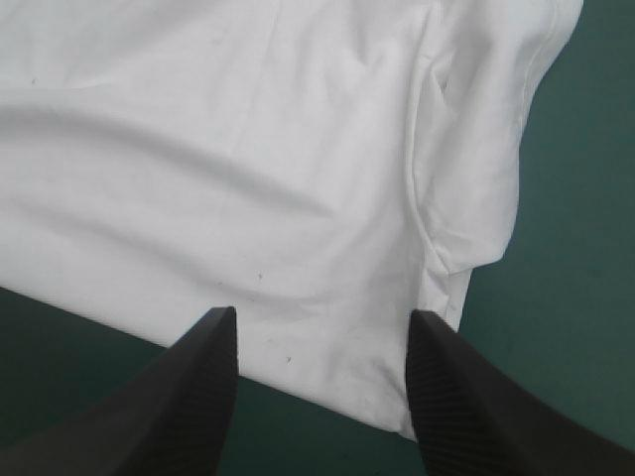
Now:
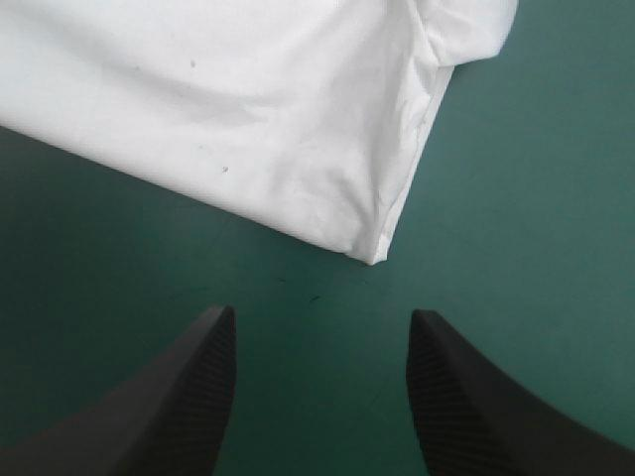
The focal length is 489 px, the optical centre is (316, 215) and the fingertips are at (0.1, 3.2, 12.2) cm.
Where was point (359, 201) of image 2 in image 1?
[400, 386]
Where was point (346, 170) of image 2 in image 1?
[387, 358]
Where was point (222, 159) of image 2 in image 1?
[286, 350]
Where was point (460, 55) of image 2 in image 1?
[466, 263]
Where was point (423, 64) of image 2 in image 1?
[435, 273]
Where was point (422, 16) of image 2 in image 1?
[429, 235]
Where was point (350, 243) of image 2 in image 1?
[399, 424]
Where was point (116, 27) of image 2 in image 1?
[204, 253]
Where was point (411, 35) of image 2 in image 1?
[422, 249]
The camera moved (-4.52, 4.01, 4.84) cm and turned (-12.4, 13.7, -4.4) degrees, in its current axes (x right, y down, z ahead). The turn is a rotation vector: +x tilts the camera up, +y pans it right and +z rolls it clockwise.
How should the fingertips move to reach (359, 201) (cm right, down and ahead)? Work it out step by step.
Same point in image 1: (400, 386)
Lens distortion: small
With the camera's turn undone = (400, 386) rotated by (12.4, -13.7, 4.4) degrees = (272, 274)
Parallax in x = 272 - 359 = -87 px
Pixels from centre = 272 - 316 = -44 px
Depth = (focal length · move right - pixels from centre · move ahead) / parallax = (489 · (-4.52) - (-44) · 4.84) / (-87) = (-2210.28 - (-212.96)) / (-87) = -1997.32 / (-87) = 23.0 cm
Right of the camera = (x - centre x) · depth / focal length = (359 - 316) · 23.0 / 489 = 2.0 cm
Down from the camera = (y - centre y) · depth / focal length = (201 - 215) · 23.0 / 489 = -0.7 cm
Offset = (right, down, depth) - fingertips = (2.0, -0.7, 23.0) - (0.1, 3.2, 12.2) = (1.9, -3.9, 10.8) cm
Between the fingers? no
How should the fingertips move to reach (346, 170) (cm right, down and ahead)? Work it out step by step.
Same point in image 1: (387, 358)
Lens distortion: small
With the camera's turn undone = (387, 358) rotated by (12.4, -13.7, 4.4) degrees = (262, 248)
Parallax in x = 262 - 346 = -84 px
Pixels from centre = 262 - 316 = -54 px
Depth = (focal length · move right - pixels from centre · move ahead) / parallax = (489 · (-4.52) - (-54) · 4.84) / (-84) = (-2210.28 - (-261.36)) / (-84) = -1948.92 / (-84) = 23.2 cm
Right of the camera = (x - centre x) · depth / focal length = (346 - 316) · 23.2 / 489 = 1.4 cm
Down from the camera = (y - centre y) · depth / focal length = (170 - 215) · 23.2 / 489 = -2.1 cm
Offset = (right, down, depth) - fingertips = (1.4, -2.1, 23.2) - (0.1, 3.2, 12.2) = (1.3, -5.3, 11.0) cm
Between the fingers? no
